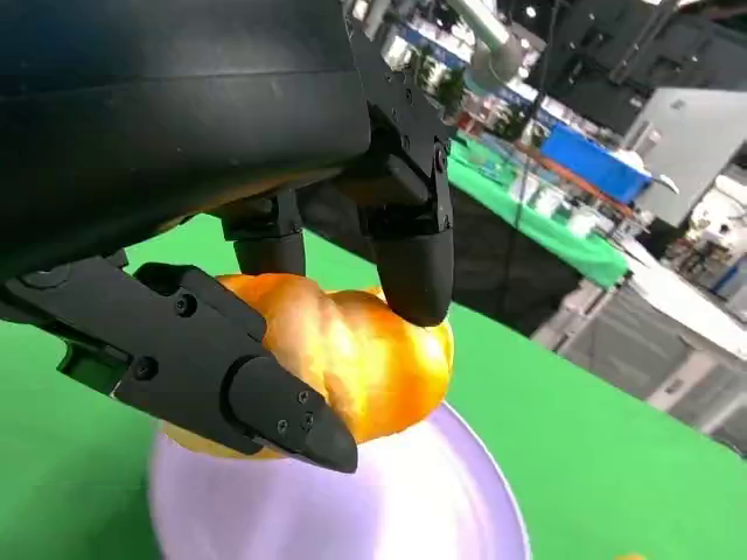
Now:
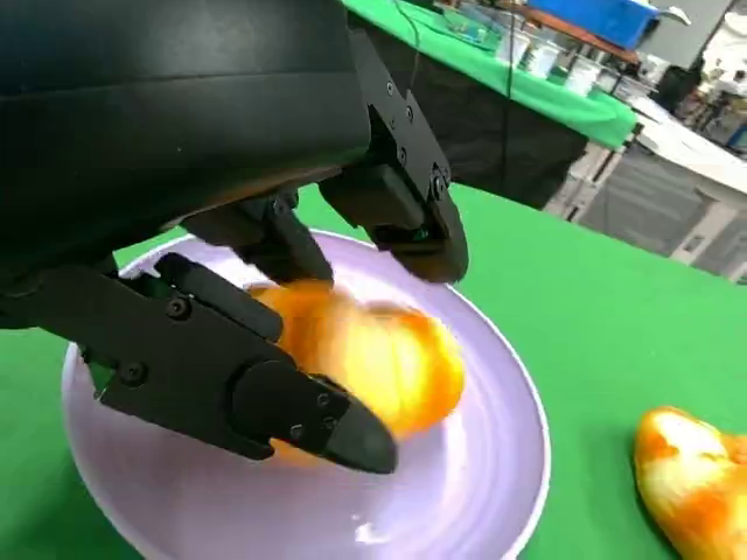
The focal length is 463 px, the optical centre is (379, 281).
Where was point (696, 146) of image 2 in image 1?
[681, 296]
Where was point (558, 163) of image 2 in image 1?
[554, 293]
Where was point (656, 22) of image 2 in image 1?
[649, 185]
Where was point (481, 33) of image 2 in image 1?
[498, 168]
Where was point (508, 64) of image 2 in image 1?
[518, 201]
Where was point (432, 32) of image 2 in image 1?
[456, 163]
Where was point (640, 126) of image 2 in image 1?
[631, 273]
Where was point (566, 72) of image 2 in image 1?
[569, 215]
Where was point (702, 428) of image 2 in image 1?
out of view
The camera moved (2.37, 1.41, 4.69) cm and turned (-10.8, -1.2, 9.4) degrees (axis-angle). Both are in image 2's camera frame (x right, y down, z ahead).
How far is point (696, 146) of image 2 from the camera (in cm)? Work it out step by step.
In image 1: (681, 296)
Lens distortion: small
Without the rotation = (681, 296) rotated by (10.8, 1.2, -9.4) degrees = (693, 155)
Disparity in y = 155 − 146 = 9 px, too small to triangulate
Depth by eye ≈ 120.0 cm
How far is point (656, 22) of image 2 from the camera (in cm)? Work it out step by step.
In image 1: (649, 185)
Lens distortion: small
Without the rotation = (649, 185) rotated by (10.8, 1.2, -9.4) degrees = (653, 39)
Disparity in y = 39 − 22 = 17 px
Pixels from centre = 39 − 281 = -242 px
Depth = (focal length × move down − pixels from centre × move ahead) ÷ disparity = (463 × 1.41 − (-242) × 4.69) ÷ 17 = (652.83 − (-1134.98)) ÷ 17 = 1787.81 ÷ 17 = 105.2 cm
